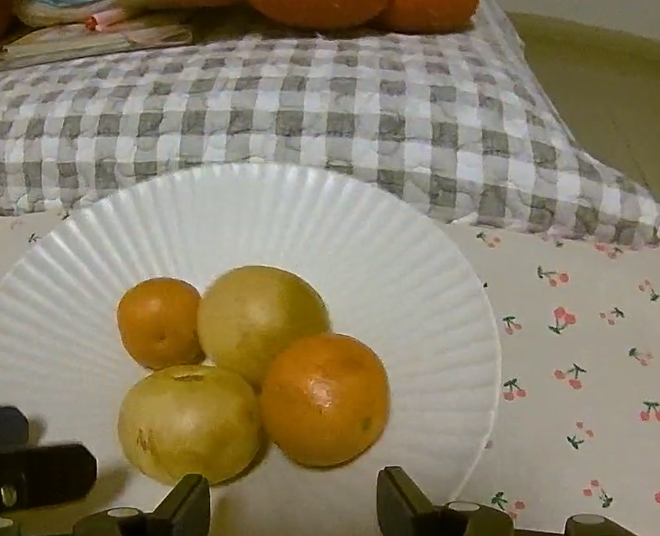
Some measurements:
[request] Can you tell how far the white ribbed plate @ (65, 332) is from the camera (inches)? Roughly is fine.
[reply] 9 in
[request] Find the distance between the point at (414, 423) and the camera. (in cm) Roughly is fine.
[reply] 18 cm
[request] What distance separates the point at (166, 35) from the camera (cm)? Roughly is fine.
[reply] 46 cm
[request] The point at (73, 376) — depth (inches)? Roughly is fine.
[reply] 8 in
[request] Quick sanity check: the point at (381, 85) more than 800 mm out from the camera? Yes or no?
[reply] no
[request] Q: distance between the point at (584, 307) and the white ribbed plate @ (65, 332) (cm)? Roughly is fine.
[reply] 25 cm
